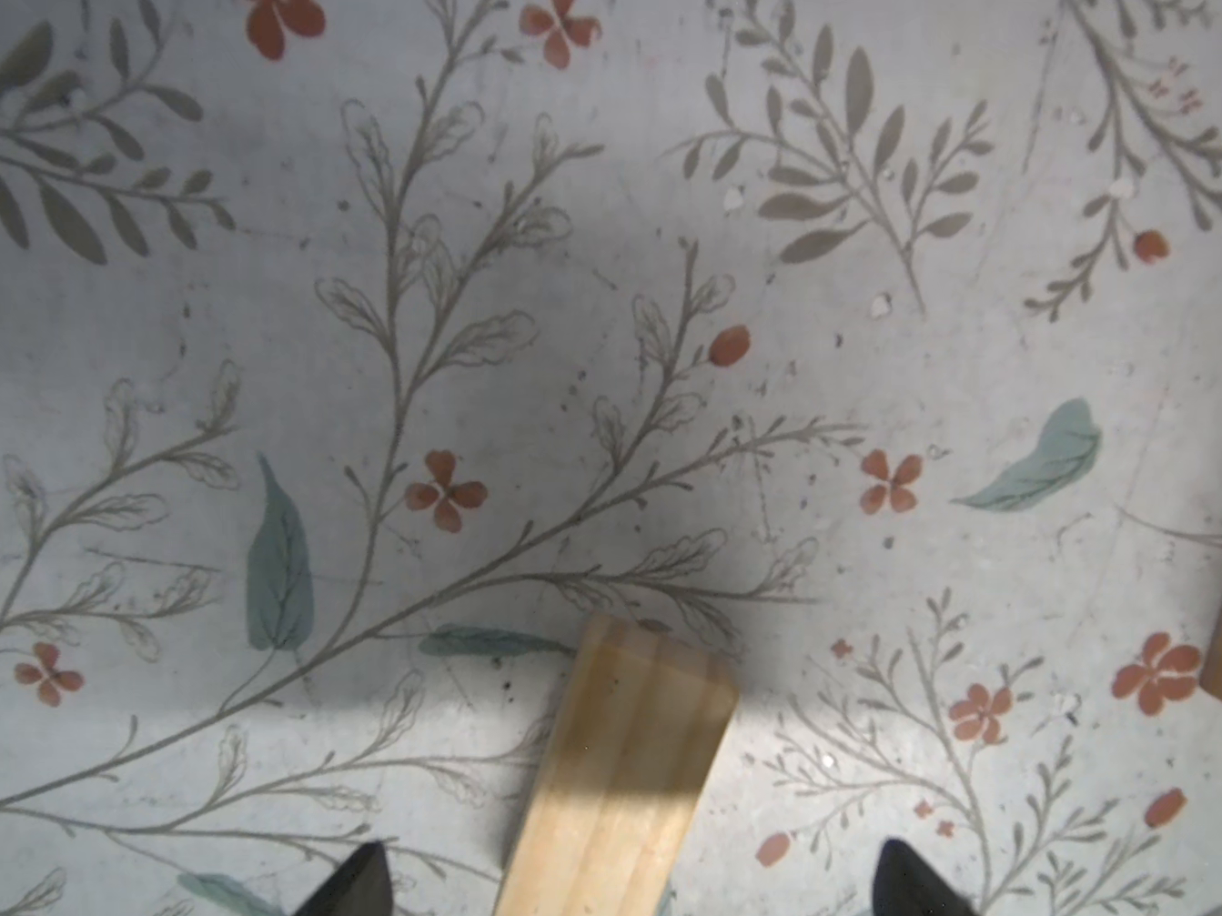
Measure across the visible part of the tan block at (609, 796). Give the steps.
Real span ≈ 3.0 cm
Edges: (538, 769), (690, 828)
Apparent span = √((690 - 538)² + (828 - 769)²) = 163 px
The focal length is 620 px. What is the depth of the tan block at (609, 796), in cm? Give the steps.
Distance = focal length × real span / apparent span = 620 × 3.0 / 163 = 11.4 cm
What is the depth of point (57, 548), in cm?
11.7
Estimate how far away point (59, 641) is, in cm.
12.0
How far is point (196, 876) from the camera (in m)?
0.131
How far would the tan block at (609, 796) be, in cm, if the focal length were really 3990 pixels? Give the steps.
Distance = focal length × real span / apparent span = 3990 × 3.0 / 163 = 73.4 cm
